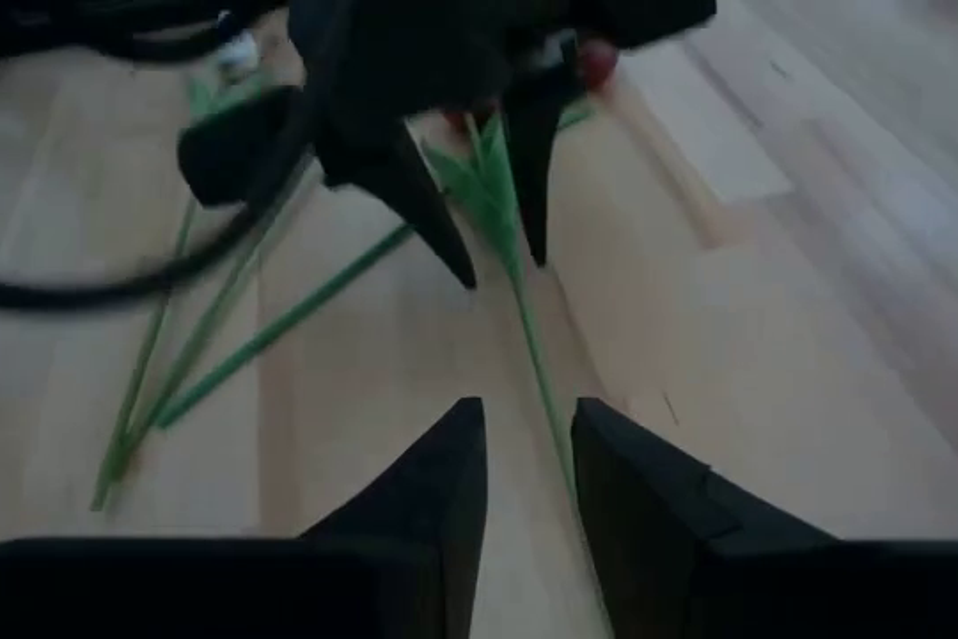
the green stem seen at (187, 400) along-axis offset from fingertips (mm):
116
the green stem seen at (187, 400) offset from gripper (L/R) (mm):
132 to the left
